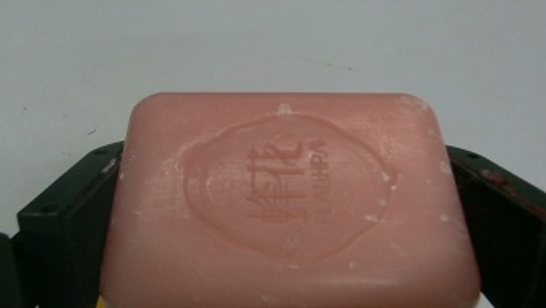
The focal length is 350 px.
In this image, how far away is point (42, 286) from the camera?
64 mm

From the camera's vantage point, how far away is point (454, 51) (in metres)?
0.240

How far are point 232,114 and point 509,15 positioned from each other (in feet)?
0.878

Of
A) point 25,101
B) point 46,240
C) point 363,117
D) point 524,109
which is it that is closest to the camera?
point 46,240

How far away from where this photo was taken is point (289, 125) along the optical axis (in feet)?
0.266

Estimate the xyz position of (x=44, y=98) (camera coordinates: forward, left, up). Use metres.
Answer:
(0.193, 0.134, 0.033)

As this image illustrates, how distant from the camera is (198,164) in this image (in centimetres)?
7.6

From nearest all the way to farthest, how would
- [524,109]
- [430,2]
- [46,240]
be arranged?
[46,240], [524,109], [430,2]

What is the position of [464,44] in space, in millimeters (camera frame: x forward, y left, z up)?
(243, -128, 74)

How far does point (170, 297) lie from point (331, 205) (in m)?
0.037

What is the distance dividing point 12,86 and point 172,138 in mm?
179

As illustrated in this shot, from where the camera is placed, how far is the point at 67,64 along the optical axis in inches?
8.07

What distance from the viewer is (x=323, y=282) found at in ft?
0.225

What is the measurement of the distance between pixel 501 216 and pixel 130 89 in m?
0.189

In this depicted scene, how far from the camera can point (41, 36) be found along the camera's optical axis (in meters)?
0.211

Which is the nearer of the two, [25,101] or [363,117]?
[363,117]

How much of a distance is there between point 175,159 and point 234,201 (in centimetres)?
1.6

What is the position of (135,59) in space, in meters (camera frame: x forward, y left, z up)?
(0.211, 0.086, 0.059)

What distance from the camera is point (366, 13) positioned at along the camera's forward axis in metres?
0.247

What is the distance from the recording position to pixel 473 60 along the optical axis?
0.238 metres

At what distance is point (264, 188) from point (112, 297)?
0.037m

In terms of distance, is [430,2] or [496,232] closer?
[496,232]

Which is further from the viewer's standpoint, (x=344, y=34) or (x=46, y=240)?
(x=344, y=34)
